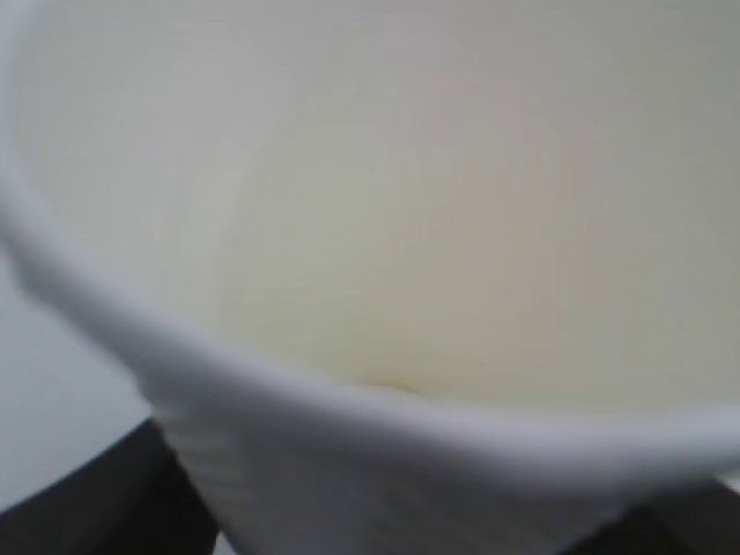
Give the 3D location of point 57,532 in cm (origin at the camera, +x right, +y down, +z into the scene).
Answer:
(-3.5, 3.1, 6.5)

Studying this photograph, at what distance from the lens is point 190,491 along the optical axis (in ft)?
0.288

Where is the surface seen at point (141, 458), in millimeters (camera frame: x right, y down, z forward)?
(-33, 29, 83)

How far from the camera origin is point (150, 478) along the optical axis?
0.077 meters

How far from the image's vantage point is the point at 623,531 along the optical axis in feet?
0.238

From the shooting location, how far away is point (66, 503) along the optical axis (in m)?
0.072

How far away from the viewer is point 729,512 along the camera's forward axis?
6.8cm

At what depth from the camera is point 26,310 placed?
10.83 inches

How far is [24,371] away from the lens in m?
0.248

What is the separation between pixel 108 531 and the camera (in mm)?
65

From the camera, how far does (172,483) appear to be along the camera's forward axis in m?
0.081

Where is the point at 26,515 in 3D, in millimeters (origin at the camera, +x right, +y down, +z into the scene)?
(-41, 31, 69)
